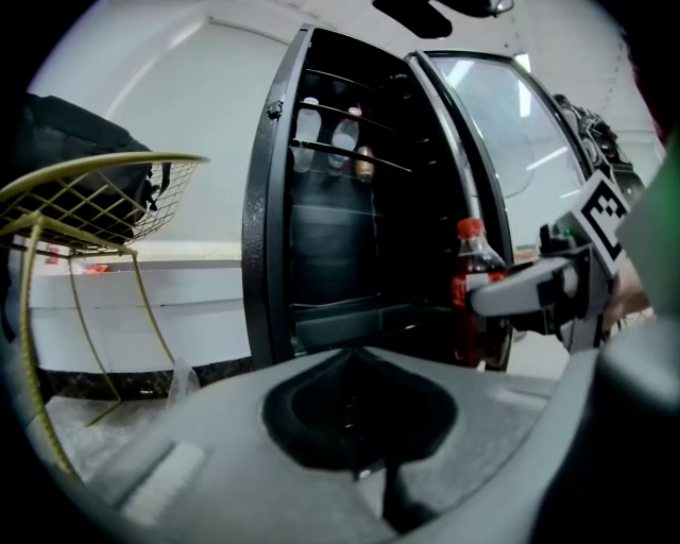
Query: What is the depth value of the surface at (346, 120)? [millimetres] A rough figure will do.
Result: Approximately 290 mm.
Query: i need the depth for the surface at (255, 351)
[millimetres] A rough figure will do.
Result: Somewhere near 114 mm.
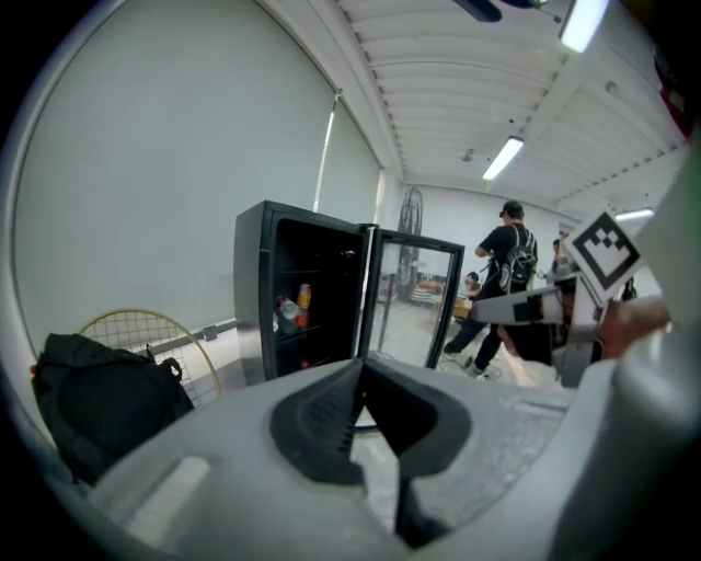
Query: What is the depth value of the surface at (440, 341)? [millimetres] A rough figure will do.
Result: Approximately 675 mm.
Query: i need the depth for the surface at (440, 170)
[millimetres] A rough figure will do.
Result: Somewhere near 3009 mm.
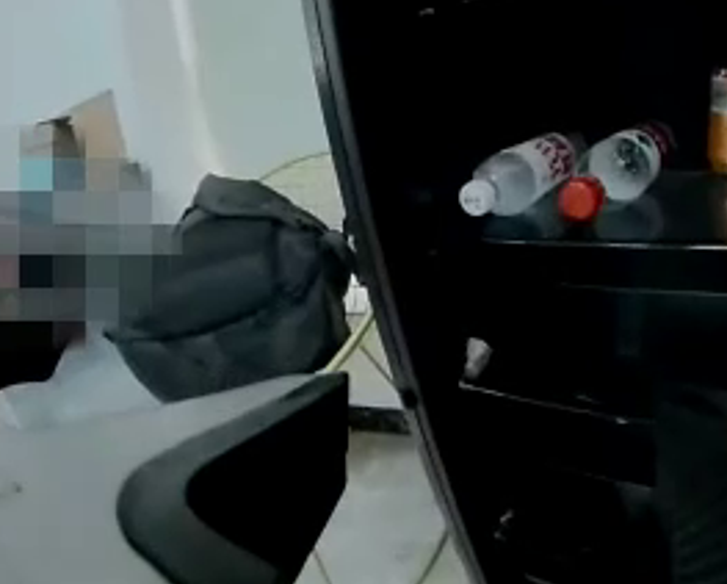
Query: What is the depth value of the surface at (200, 264)? [millimetres] A rough figure will do.
Result: Approximately 707 mm.
Query: i need the depth for the surface at (308, 106)
[millimetres] A rough figure will do.
Result: Somewhere near 998 mm.
